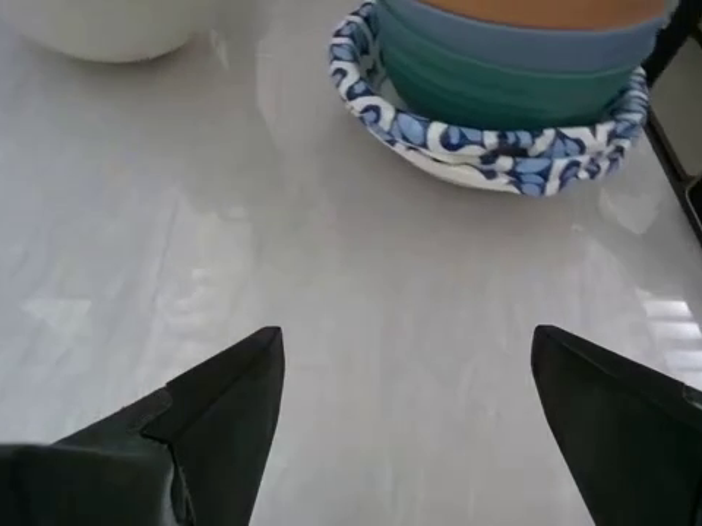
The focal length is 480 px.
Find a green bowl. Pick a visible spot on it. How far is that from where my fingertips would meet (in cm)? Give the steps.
Where the fingertips would meet: at (408, 351), depth ≈ 11.0 cm
Green bowl: at (465, 92), depth ≈ 23.5 cm
Ahead = object depth - fingertip depth = 23.5 - 11.0 = 12.5 cm
Right of the fingertips ≈ 4.0 cm
Down from the fingertips ≈ -10.7 cm
Total distance = sqrt(ahead^2 + right^2 + down^2) = sqrt(12.5^2 + 4.0^2 + (-10.7)^2) = 16.9 cm
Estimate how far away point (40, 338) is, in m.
0.205
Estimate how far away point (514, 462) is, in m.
0.205
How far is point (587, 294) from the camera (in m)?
0.264
